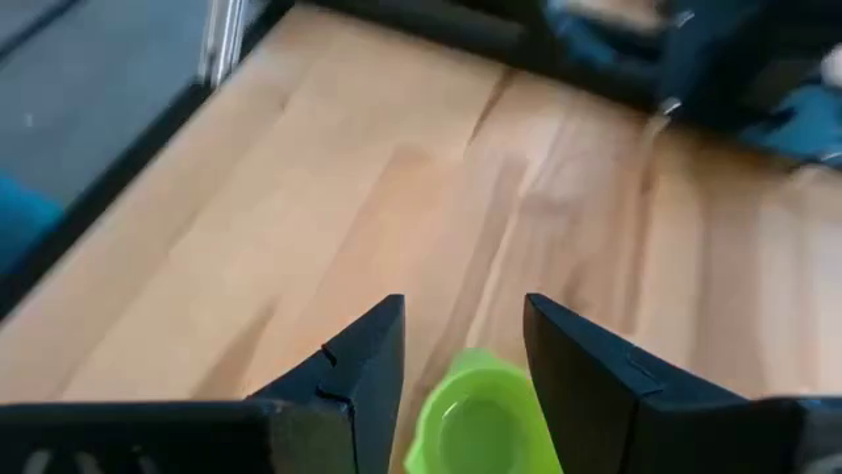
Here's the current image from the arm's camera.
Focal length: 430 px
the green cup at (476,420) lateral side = right
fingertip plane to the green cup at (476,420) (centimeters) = 7
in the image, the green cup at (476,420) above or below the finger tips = below
